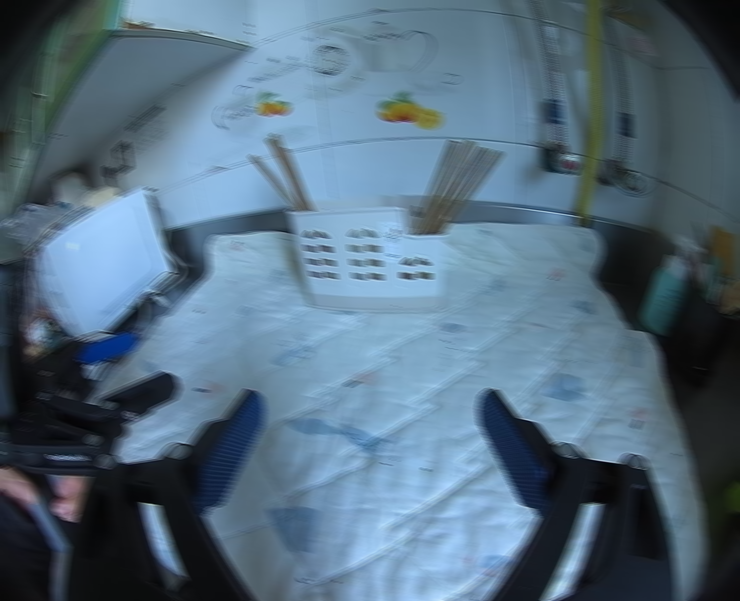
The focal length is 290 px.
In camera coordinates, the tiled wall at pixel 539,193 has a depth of 38.9 cm.
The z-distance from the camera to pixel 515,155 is 36.6 cm.
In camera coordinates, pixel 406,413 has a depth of 24.7 cm.
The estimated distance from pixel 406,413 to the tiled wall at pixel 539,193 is 41.8 cm.
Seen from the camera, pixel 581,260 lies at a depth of 39.6 cm.
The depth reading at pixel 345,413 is 25.4 cm.
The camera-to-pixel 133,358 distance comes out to 33.9 cm.
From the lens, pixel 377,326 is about 36.0 cm away.
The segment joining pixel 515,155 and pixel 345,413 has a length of 45.3 cm.
